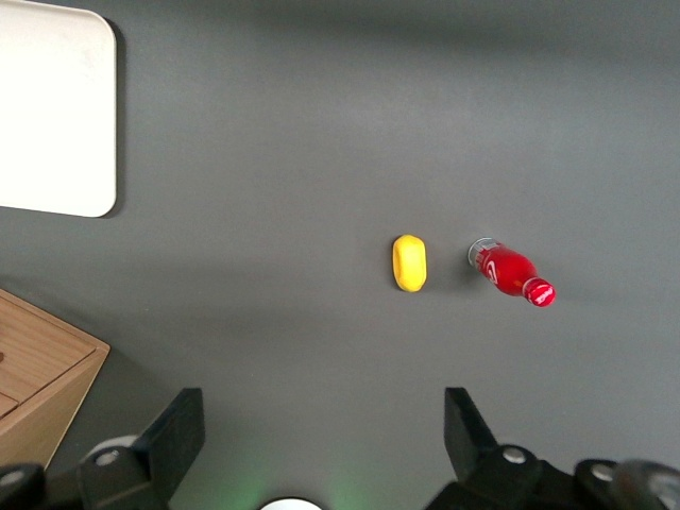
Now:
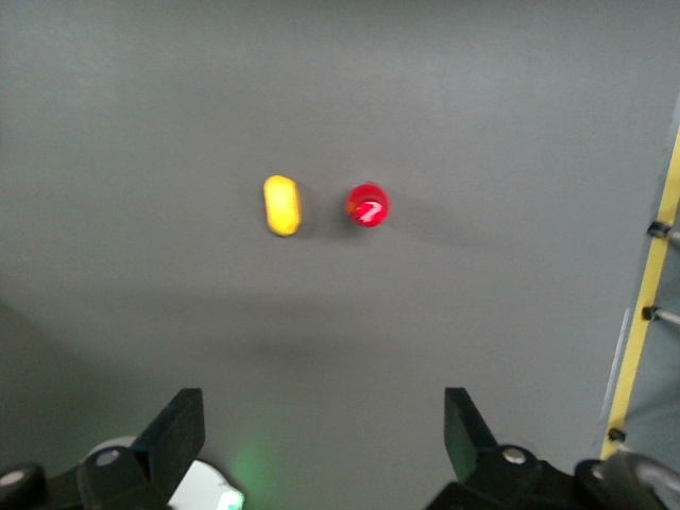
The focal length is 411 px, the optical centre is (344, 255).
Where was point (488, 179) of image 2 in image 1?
[605, 236]
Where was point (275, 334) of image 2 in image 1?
[393, 383]
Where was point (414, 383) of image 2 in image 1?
[523, 426]
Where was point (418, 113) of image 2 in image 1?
[543, 175]
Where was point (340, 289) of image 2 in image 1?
[458, 341]
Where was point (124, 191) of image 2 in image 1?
[252, 250]
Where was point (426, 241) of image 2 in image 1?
hidden
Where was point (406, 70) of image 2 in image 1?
[534, 135]
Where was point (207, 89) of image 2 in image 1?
[340, 152]
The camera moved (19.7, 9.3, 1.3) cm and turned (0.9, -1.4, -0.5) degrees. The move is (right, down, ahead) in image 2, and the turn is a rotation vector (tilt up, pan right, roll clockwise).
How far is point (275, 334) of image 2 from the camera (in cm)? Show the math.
In image 1: (393, 383)
Lens distortion: small
Without the rotation = (393, 383) rotated by (-0.9, 1.4, 0.5) degrees = (402, 391)
Disparity in x = 402 − 275 = 127 px
Pixels from centre = 402 − 344 = 58 px
Depth = (focal length × move right − pixels from centre × move ahead) / disparity = (411 × 19.7 − 58 × 1.3) / 127 = (8096.7 − 75.4) / 127 = 8021.3 / 127 = 63.2 cm
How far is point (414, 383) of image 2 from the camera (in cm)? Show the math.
In image 1: (523, 426)
Lens distortion: small
Without the rotation = (523, 426) rotated by (-0.9, 1.4, 0.5) degrees = (535, 437)
Disparity in x = 535 − 414 = 121 px
Pixels from centre = 535 − 344 = 191 px
Depth = (focal length × move right − pixels from centre × move ahead) / disparity = (411 × 19.7 − 191 × 1.3) / 121 = (8096.7 − 248.3) / 121 = 7848.4 / 121 = 64.9 cm
